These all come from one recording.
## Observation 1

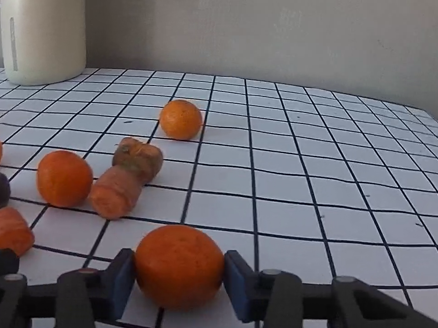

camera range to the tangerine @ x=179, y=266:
124 millimeters
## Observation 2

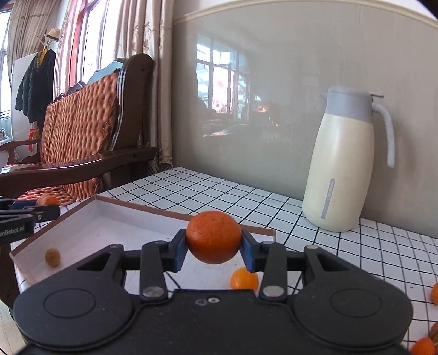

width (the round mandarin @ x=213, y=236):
34 millimeters
